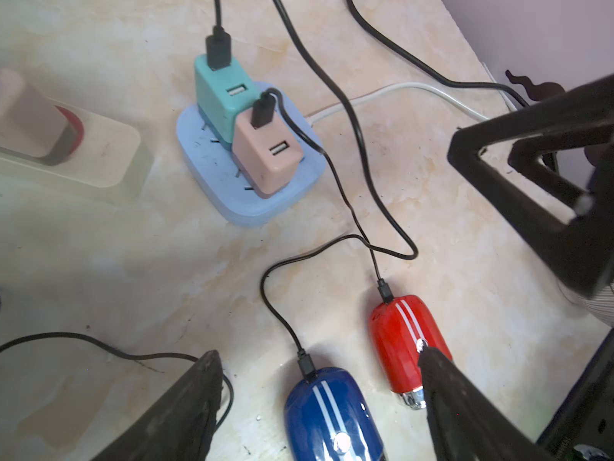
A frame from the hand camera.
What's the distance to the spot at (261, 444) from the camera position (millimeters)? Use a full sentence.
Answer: Looking through the camera, the spot at (261, 444) is about 176mm away.
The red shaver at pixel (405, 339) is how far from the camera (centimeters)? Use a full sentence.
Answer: The red shaver at pixel (405, 339) sits 19.0cm from the camera.
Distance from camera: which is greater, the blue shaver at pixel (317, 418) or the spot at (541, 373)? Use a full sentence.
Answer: For the blue shaver at pixel (317, 418) versus the spot at (541, 373), the deeper object is the spot at (541, 373).
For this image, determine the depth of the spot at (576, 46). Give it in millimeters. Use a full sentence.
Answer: The range from the camera to the spot at (576, 46) is 339mm.
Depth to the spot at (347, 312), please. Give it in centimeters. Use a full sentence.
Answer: The z-distance from the camera to the spot at (347, 312) is 21.7cm.
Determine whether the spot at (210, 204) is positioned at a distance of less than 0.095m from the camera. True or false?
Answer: false
